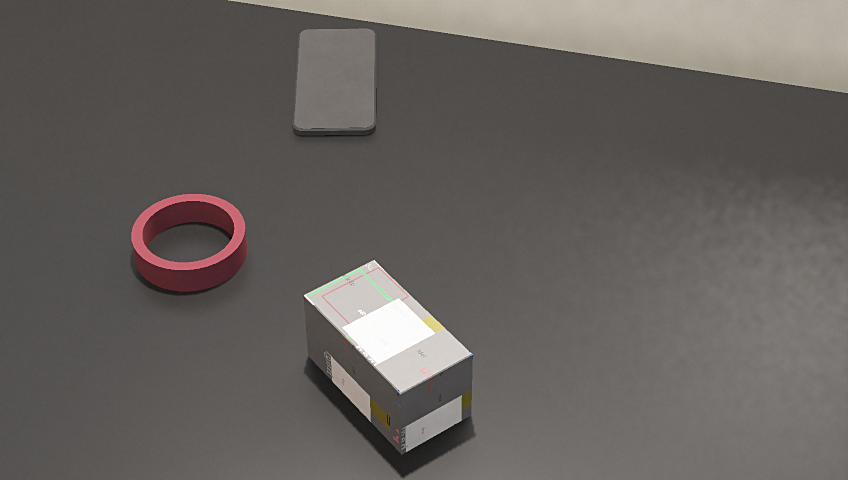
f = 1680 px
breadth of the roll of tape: 0.3 feet
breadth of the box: 0.3 feet
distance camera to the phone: 5.1 feet
